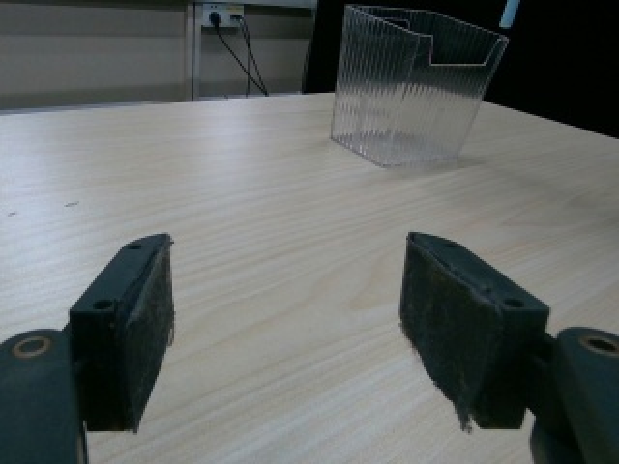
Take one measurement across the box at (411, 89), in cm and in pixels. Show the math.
True size ≈ 12.3 cm
Opposite edges: (338, 81), (482, 98)
Size in the image = √((482 − 338)² + (98 − 81)²) = 145 px
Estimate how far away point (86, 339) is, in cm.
6.8
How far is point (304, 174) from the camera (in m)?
0.33
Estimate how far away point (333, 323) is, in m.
0.19
